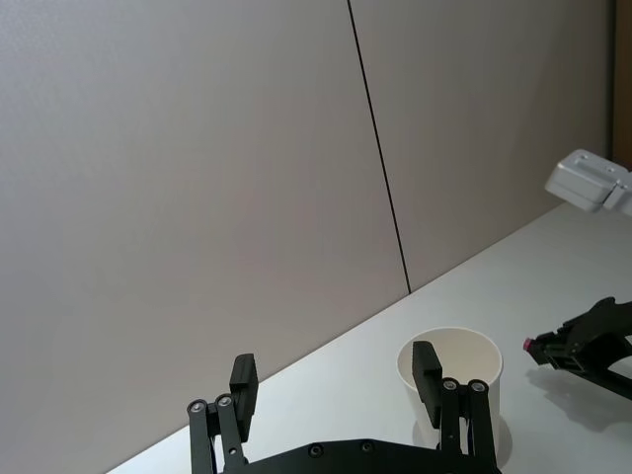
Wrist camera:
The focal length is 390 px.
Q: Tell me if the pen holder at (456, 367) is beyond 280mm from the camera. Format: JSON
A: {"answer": true}
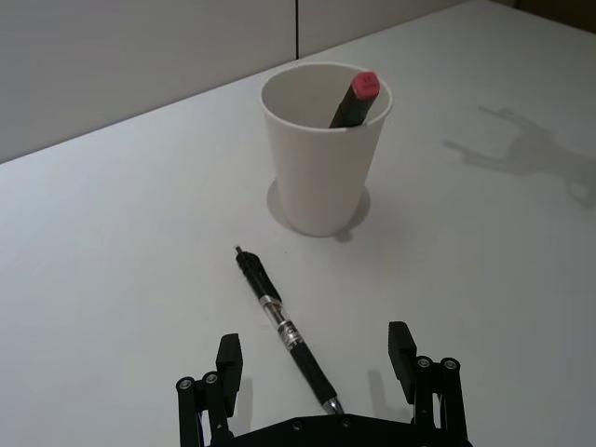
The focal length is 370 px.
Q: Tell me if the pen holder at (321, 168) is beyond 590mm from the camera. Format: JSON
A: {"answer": false}
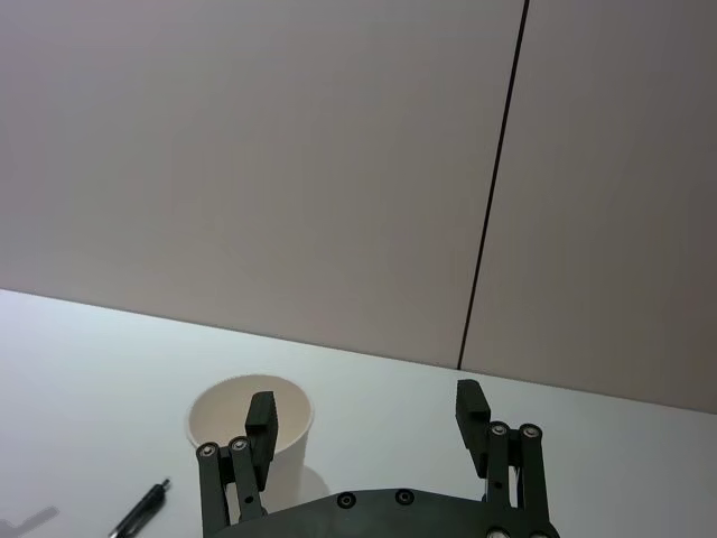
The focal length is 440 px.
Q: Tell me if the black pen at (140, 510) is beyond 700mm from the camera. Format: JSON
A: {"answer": false}
